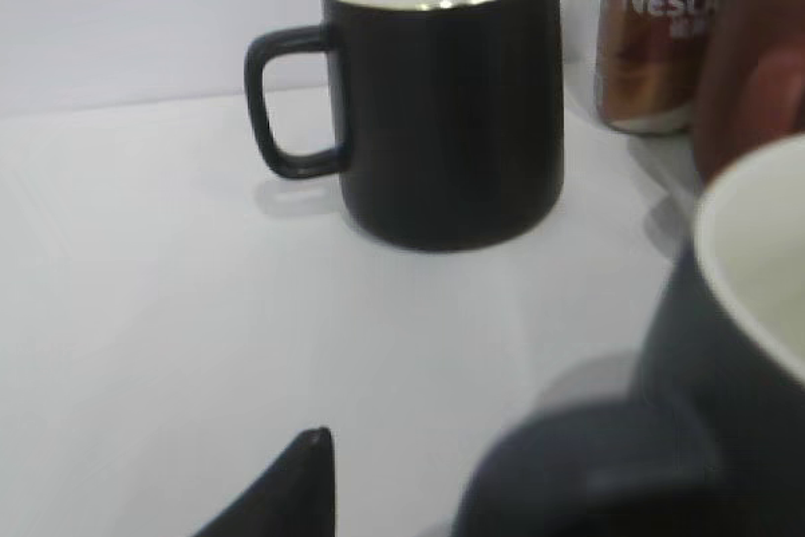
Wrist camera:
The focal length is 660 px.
Question: Please estimate how far the bottle lies ahead of the gripper tips along its pointing axis. Give it in centimetres. Just the number.
Answer: 19.9

Question: How far is the brown mug from where the fingertips are? Give it in centimetres. Just the number.
Answer: 15.0

Question: Compared with the jaws, is the bottle on the left or the right?
Answer: right

Question: For the bottle, give the up-or-down offset from the gripper's boresight in the wrist image. Give it in centimetres. Just the number. Use signs: + is up.
Answer: +7.5

